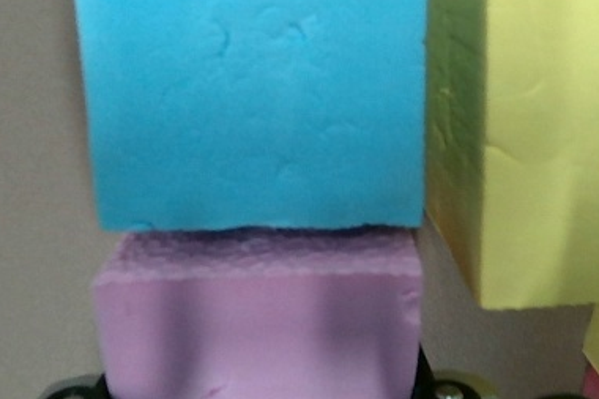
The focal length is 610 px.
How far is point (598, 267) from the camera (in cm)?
10.8
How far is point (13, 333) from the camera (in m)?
0.18
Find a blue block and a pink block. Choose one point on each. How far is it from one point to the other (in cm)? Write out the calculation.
Blue block: at (252, 5), depth ≈ 9.5 cm
Pink block: at (259, 349), depth ≈ 10.8 cm
Gap in the image plane ≈ 5.9 cm
Depth gap = 10.8 - 9.5 = 1.3 cm
Straight-line distance = √(gap in the image plane² + depth gap²) = √(5.9² + 1.3²) = 6.0 cm
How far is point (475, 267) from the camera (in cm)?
11.2
